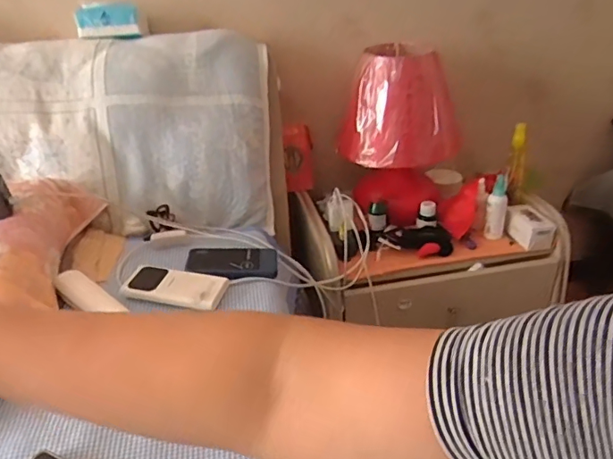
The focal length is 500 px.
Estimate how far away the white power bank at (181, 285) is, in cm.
74.8
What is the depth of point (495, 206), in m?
1.018
